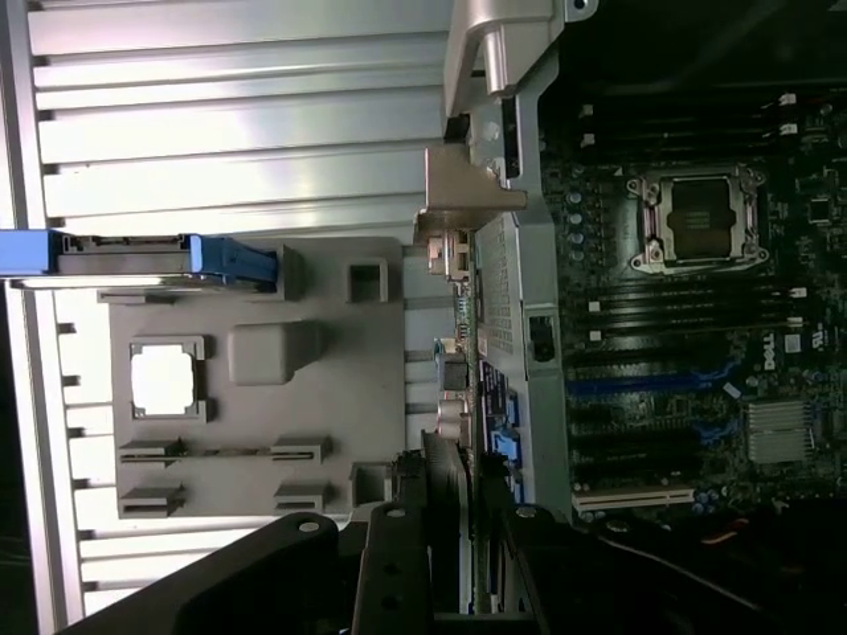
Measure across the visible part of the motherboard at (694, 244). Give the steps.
Physical size ~ 30.1 cm
Endpoints: (694, 94), (694, 515)
Size in pixels = 515 - 94 = 421 px
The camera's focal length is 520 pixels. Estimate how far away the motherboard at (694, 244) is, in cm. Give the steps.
Depth = focal length * physical size / size in pixels = 520 * 30.1 / 421 = 37.2 cm
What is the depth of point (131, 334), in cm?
38.1
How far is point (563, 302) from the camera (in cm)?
37.2
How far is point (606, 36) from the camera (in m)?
0.273
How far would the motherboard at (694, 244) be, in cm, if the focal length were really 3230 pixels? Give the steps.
Depth = focal length * physical size / size in pixels = 3230 * 30.1 / 421 = 230.9 cm
